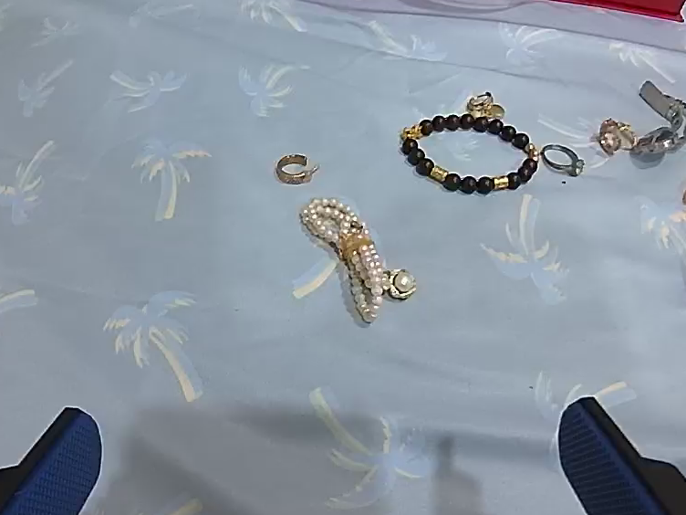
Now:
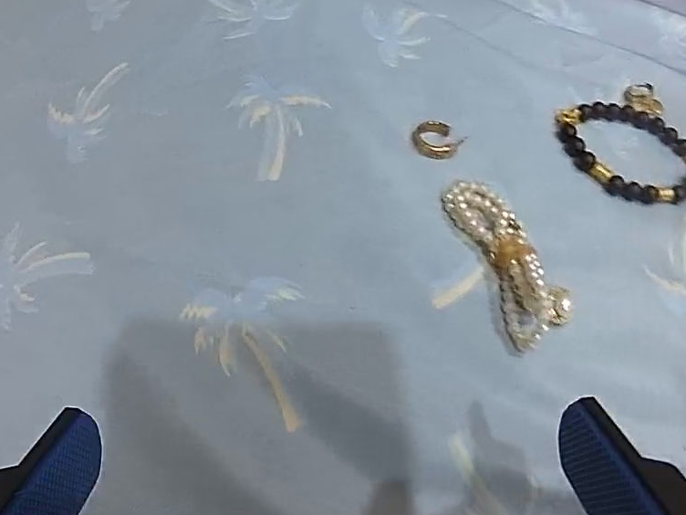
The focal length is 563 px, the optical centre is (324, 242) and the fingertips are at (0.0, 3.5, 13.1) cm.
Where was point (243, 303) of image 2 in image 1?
[148, 313]
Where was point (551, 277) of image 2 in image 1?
[388, 261]
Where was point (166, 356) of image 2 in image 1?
[95, 359]
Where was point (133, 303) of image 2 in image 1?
[69, 324]
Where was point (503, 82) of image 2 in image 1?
[354, 114]
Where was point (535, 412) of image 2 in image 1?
[383, 370]
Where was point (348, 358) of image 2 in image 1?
[232, 343]
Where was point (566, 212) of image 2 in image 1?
[408, 210]
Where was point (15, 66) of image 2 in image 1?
out of view
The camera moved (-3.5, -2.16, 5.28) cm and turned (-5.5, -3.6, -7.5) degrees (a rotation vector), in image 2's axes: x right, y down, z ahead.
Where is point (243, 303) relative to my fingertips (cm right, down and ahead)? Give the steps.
In image 1: (148, 313)
Lens distortion: small
With the camera's turn undone = (148, 313) rotated by (5.5, 3.6, 7.5) degrees = (183, 237)
Disparity in y = 237 − 303 = -66 px
Pixels from centre = 237 − 242 = -5 px
Depth = (focal length × move down − pixels from centre × move ahead) ÷ disparity = (563 × (-2.16) − (-5) × 5.28) ÷ (-66) = (-1216.08 − (-26.4)) ÷ (-66) = -1189.68 ÷ (-66) = 18.0 cm
Right of the camera = (x − centre x) × depth ÷ focal length = (243 − 324) × 18.0 ÷ 563 = -2.6 cm
Down from the camera = (y − centre y) × depth ÷ focal length = (303 − 242) × 18.0 ÷ 563 = 2.0 cm
From the fingertips = (right, down, depth) − fingertips = (-2.6, 2.0, 18.0) − (0.0, 3.5, 13.1) = (-2.6, -1.5, 4.9) cm
Between the fingers? no
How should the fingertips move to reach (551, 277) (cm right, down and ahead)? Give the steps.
In image 1: (388, 261)
Lens distortion: too large to triangulate
Depth ≈ 19.0 cm
Right of the camera ≈ 8.1 cm
Down from the camera ≈ 1.3 cm
From the fingertips = (right, down, depth) − fingertips = (8.1, 1.3, 19.0) − (0.0, 3.5, 13.1) = (8.1, -2.2, 5.9) cm
Between the fingers? no
